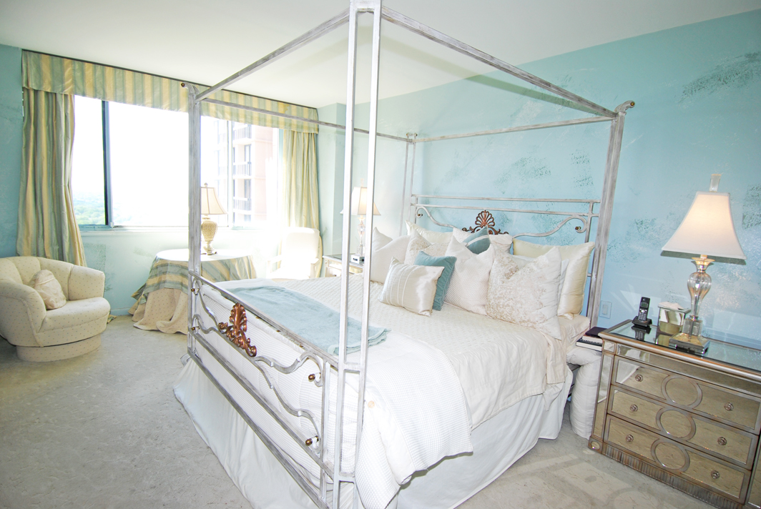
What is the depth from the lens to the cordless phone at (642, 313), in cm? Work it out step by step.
Edges: (649, 298), (638, 327)
Real span across the line of sight ≈ 20.9 cm
Span in the image = √((649 − 638)² + (327 − 298)²) = 31 px
Focal length ≈ 380 px
Depth = focal length × real span / span in the image = 380 × 20.9 / 31 = 256.2 cm
